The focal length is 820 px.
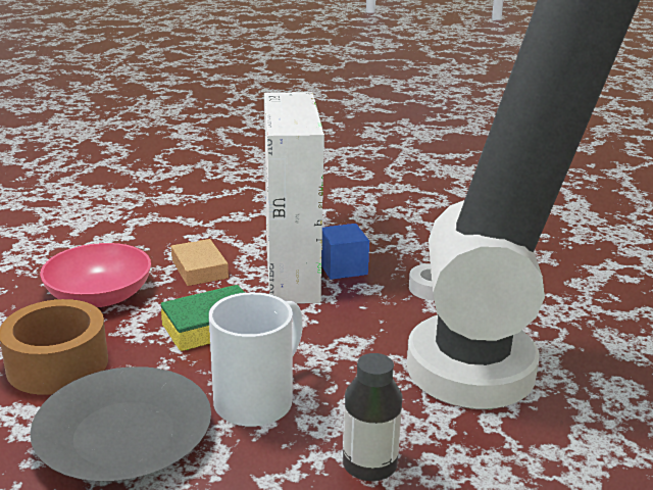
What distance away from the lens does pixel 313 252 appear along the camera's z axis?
93.4 cm

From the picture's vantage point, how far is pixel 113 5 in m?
2.561

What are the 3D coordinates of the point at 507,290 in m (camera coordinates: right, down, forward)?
(0.163, 0.041, 0.742)

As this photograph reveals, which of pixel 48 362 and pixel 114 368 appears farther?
pixel 114 368

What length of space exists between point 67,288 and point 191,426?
0.316m

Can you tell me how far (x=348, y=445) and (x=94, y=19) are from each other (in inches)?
78.16

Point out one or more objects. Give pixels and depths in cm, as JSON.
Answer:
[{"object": "plate", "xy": [120, 424], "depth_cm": 75.5}, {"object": "mug", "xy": [253, 358], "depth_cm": 73.0}, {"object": "box", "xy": [294, 196], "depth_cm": 90.0}]

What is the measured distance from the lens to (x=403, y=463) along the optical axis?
72.3 cm

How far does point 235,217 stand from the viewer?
117.2 centimetres

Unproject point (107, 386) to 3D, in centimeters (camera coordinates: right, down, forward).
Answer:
(-21.3, 13.7, 79.1)

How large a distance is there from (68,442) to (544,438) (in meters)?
0.432

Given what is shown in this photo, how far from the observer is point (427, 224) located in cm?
116.6

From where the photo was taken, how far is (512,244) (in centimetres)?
73.6

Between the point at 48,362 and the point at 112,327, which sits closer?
the point at 48,362

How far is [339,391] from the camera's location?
814 millimetres

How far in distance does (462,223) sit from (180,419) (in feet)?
1.047

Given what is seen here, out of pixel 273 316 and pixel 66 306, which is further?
pixel 66 306

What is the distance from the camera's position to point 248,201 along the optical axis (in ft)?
4.017
